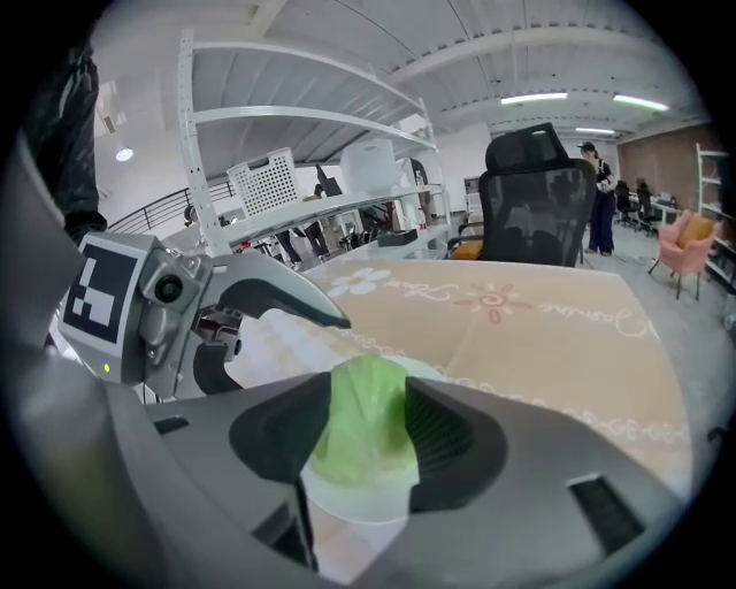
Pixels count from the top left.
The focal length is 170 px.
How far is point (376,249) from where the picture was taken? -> 132.3 centimetres
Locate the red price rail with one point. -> not found
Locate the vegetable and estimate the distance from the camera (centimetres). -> (366,413), 9.9 centimetres
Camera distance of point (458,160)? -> 396.5 centimetres
